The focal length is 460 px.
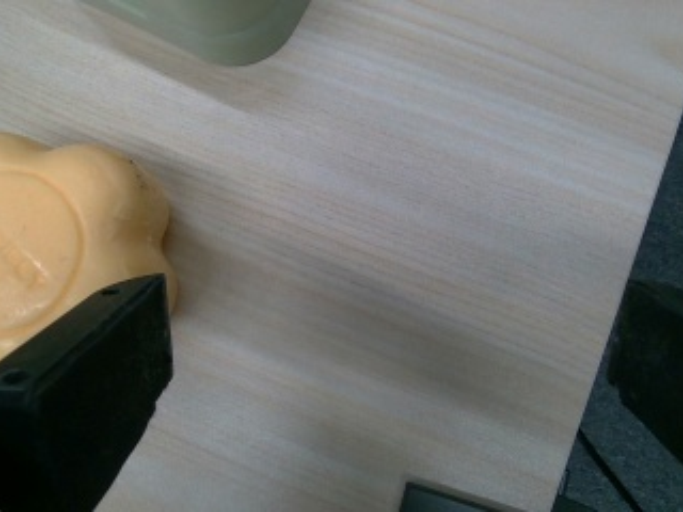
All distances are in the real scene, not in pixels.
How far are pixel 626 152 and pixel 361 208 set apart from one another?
0.080 meters

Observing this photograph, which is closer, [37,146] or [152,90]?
[37,146]

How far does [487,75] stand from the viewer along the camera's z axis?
5.54 inches

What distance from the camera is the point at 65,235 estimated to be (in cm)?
10.2

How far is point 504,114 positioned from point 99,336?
124mm

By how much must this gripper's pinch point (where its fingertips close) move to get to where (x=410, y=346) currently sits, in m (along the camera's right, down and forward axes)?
(0.011, 0.017, 0.020)

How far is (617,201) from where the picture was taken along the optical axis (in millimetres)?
135

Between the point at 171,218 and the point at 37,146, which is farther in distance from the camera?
the point at 171,218

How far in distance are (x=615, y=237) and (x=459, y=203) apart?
1.82 inches

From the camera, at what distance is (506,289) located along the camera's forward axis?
0.133m

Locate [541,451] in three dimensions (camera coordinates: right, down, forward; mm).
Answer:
(56, 55, 128)

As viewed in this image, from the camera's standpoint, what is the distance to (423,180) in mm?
138

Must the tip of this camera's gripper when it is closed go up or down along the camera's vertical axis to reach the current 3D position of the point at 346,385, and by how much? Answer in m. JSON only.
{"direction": "down", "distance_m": 0.028}

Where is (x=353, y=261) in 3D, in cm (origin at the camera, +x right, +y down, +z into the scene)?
(0.3, 0.2, 13.6)

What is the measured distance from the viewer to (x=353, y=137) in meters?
0.140

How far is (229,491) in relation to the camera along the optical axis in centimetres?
13.0

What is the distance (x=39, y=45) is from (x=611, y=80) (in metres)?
0.178

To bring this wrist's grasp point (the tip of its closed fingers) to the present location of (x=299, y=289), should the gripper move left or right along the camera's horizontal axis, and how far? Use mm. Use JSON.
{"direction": "left", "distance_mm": 21}

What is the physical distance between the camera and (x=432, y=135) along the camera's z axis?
0.139 m

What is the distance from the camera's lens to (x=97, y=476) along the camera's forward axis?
0.220 feet

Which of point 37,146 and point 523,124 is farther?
point 523,124

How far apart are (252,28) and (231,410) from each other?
0.356 feet

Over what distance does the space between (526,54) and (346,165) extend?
65mm

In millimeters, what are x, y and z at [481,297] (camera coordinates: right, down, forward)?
(40, 12, 133)

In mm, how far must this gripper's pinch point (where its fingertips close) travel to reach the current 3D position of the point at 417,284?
26
